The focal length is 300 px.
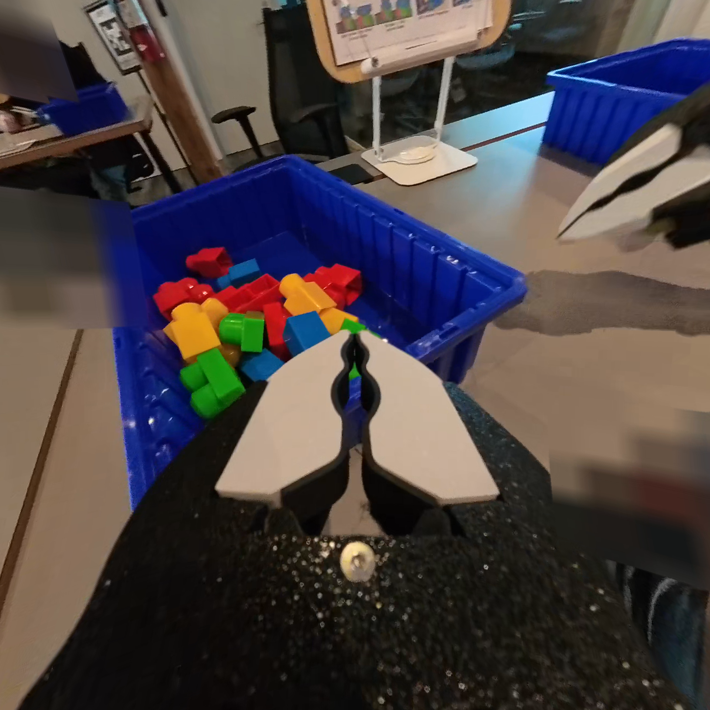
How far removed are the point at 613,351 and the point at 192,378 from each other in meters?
0.378

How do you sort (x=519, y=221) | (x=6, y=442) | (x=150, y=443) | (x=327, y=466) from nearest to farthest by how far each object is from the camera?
(x=327, y=466), (x=150, y=443), (x=6, y=442), (x=519, y=221)

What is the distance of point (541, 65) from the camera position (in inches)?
123.57

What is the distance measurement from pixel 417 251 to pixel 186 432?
0.788 feet

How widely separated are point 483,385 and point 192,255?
1.394 feet

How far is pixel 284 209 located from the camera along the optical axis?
465 millimetres

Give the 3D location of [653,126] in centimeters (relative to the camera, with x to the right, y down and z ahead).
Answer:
(22.7, -17.4, 22.6)

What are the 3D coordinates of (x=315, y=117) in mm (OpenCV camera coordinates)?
(-167, -999, 1251)

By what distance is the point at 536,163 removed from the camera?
535 mm

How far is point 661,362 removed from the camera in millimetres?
265

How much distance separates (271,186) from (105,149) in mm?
1502

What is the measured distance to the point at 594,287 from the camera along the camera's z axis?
332 mm

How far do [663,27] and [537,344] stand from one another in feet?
15.346

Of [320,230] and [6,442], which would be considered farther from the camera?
[320,230]

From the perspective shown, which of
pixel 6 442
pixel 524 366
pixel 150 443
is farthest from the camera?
pixel 6 442

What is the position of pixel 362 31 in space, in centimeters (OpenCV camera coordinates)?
(1.2, -49.3, 45.4)

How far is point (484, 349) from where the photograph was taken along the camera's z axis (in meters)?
0.301

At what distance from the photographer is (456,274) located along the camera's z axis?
243mm

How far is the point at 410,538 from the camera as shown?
0.053 m

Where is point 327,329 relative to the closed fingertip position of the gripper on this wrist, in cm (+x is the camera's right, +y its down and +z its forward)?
(-2.8, -1.7, 15.5)

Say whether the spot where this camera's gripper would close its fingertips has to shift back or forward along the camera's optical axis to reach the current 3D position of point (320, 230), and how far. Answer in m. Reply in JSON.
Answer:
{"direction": "forward", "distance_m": 0.294}

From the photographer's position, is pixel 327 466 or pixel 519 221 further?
pixel 519 221

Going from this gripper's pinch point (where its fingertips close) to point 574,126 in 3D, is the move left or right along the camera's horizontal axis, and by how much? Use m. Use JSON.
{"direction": "right", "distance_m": 0.380}

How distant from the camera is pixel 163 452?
172 millimetres

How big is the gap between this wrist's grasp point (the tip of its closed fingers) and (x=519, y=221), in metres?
0.416

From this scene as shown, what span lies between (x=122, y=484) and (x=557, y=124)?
83.6 cm

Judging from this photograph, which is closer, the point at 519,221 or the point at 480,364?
the point at 480,364
